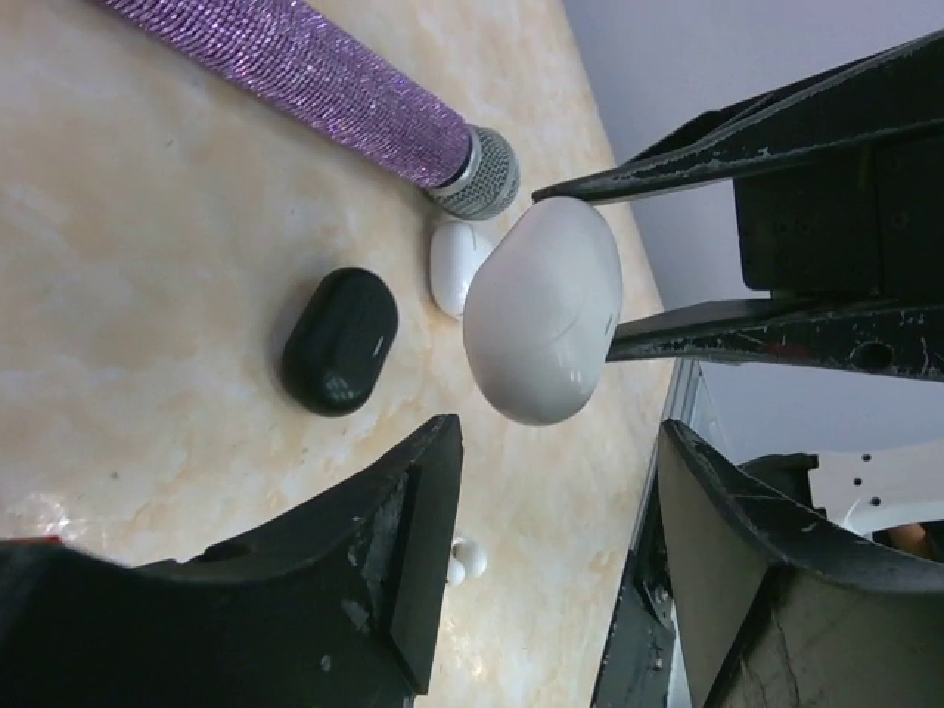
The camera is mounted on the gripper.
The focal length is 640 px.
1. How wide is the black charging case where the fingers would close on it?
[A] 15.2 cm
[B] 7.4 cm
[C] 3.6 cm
C
